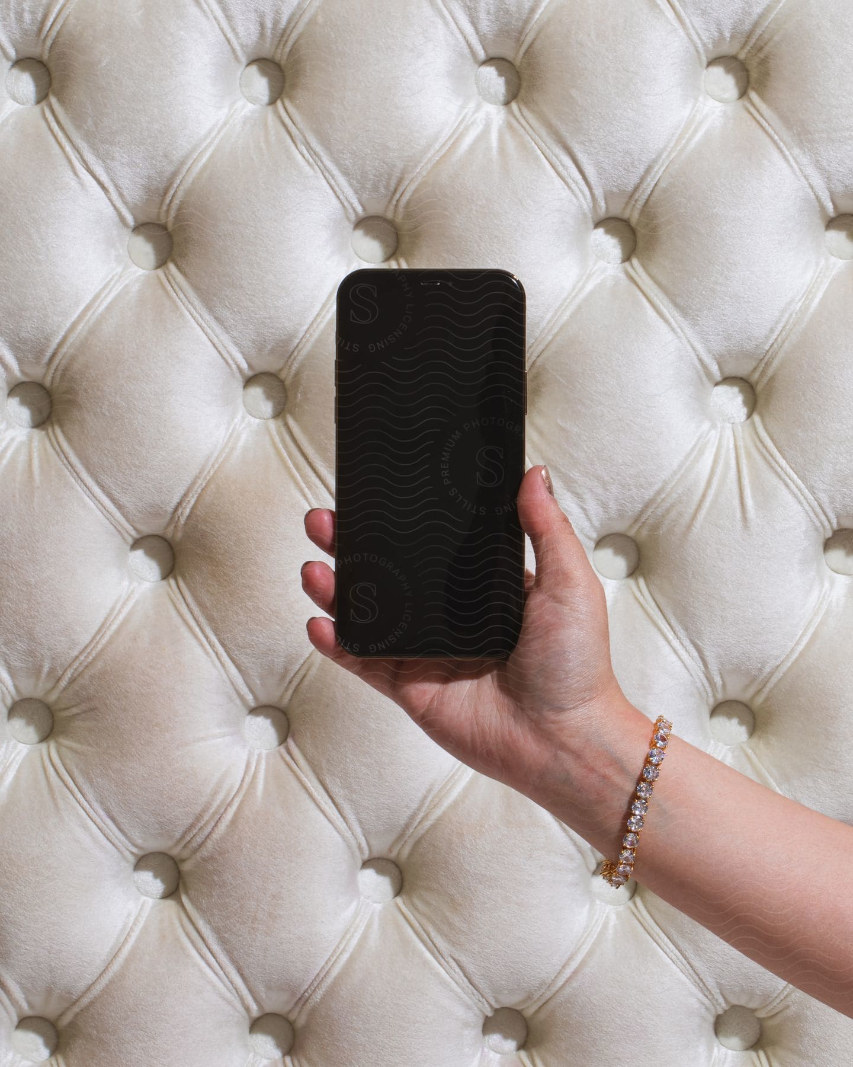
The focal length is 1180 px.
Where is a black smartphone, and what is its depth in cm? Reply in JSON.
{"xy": [427, 463], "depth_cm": 44.2}
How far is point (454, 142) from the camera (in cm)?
49.3
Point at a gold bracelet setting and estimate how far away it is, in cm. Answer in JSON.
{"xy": [640, 807], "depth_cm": 43.8}
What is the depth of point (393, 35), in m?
0.48
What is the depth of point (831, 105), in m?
0.48
